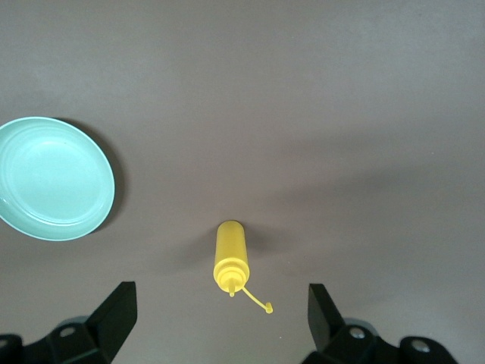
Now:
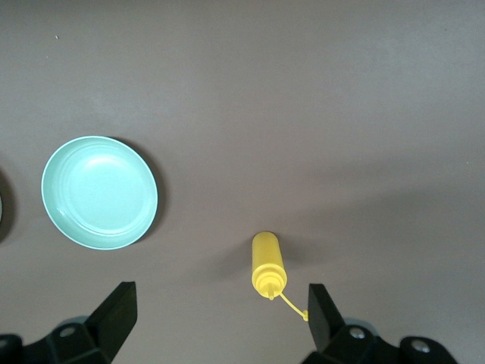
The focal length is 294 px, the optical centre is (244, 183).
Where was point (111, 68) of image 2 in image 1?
[55, 39]
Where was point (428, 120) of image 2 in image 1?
[398, 109]
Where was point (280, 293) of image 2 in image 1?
[242, 288]
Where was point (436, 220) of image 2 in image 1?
[400, 209]
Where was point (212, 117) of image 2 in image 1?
[173, 99]
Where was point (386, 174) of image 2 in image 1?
[354, 163]
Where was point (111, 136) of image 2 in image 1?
[59, 118]
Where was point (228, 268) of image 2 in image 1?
[192, 258]
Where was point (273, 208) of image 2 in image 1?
[239, 197]
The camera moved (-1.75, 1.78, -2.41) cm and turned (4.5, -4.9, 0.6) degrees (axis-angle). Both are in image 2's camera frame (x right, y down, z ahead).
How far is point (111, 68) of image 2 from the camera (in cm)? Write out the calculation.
Match in image 1: (55, 39)
Lens distortion: small
With the camera's turn undone = (55, 39) rotated by (-4.5, 4.9, -0.6) degrees = (93, 74)
Disparity in x = 93 − 111 = -18 px
Pixels from centre = 93 − 244 = -151 px
Depth = (focal length × move right − pixels from centre × move ahead) / disparity = (294 × (-1.75) − (-151) × (-2.41)) / (-18) = (-514.5 − 363.91) / (-18) = -878.41 / (-18) = 48.8 cm
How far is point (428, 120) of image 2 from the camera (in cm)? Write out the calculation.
Match in image 1: (398, 109)
Lens distortion: small
With the camera's turn undone = (398, 109) rotated by (-4.5, 4.9, -0.6) degrees = (428, 128)
Disparity in y = 128 − 120 = 8 px, too small to triangulate
Depth ≈ 48.4 cm
